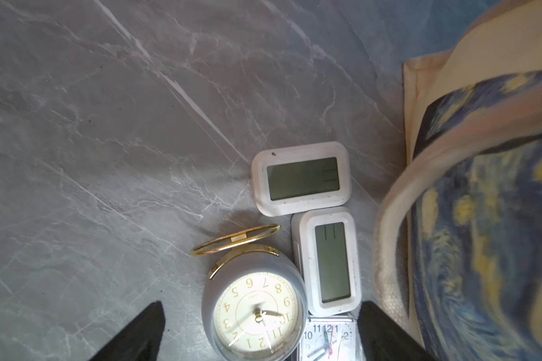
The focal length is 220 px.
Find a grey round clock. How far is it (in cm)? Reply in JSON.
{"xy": [255, 312], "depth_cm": 17.1}
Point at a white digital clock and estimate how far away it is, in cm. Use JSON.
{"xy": [330, 263], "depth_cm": 19.5}
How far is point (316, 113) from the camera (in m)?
0.225
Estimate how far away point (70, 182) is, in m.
0.193
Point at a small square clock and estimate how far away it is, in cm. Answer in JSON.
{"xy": [329, 350], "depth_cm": 20.0}
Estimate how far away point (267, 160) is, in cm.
18.6
